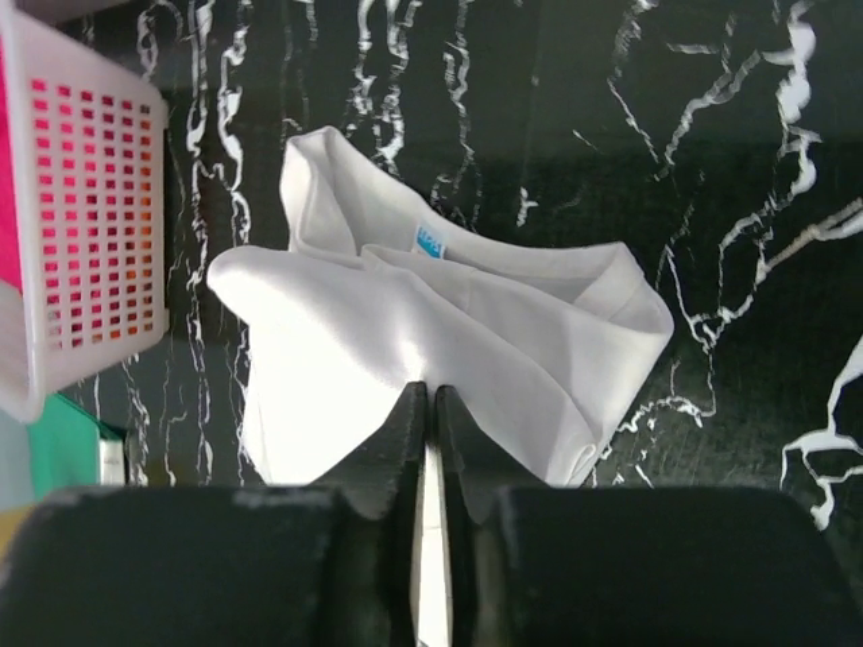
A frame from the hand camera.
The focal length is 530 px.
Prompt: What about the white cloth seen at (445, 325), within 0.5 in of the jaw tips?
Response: no

